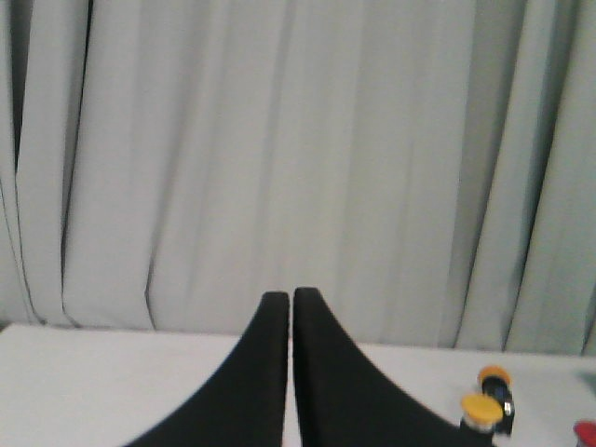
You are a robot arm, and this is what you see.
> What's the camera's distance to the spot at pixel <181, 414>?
approx. 6.5 cm
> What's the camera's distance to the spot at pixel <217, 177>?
approx. 62.1 cm
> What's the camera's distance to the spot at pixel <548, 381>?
approx. 62.9 cm
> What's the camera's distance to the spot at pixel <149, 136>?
approx. 59.5 cm
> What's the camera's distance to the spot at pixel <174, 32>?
approx. 57.3 cm
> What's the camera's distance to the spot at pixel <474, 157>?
approx. 64.1 cm
